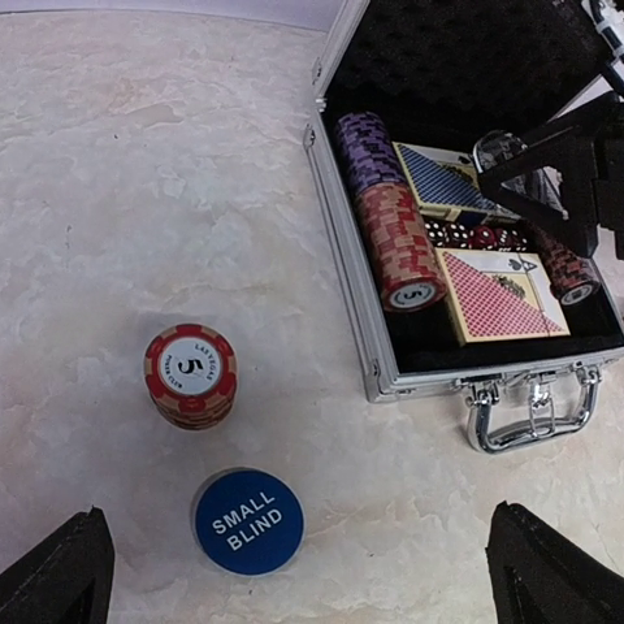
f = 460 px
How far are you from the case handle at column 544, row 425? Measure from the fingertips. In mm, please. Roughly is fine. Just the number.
206
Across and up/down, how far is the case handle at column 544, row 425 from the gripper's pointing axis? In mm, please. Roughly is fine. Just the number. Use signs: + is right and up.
148, -78
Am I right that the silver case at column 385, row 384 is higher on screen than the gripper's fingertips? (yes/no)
Yes
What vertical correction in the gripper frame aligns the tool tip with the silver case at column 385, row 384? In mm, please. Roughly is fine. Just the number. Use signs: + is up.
-40
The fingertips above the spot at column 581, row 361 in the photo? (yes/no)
No
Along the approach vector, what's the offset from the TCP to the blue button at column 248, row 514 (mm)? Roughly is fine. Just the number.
71
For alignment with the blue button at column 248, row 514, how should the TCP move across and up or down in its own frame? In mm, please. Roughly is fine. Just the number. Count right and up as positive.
-20, -79
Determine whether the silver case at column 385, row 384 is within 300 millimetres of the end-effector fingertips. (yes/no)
Yes
